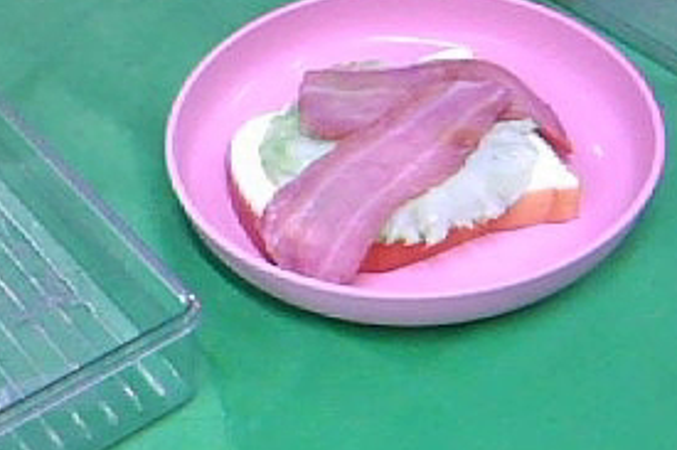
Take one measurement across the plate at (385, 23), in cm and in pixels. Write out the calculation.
Actual size ≈ 20.8 cm
Edges: (166, 153), (663, 153)
Apparent size = 663 - 166 = 497 px
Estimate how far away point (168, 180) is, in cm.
54.8
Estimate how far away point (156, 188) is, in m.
0.545
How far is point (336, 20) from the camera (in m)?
0.581
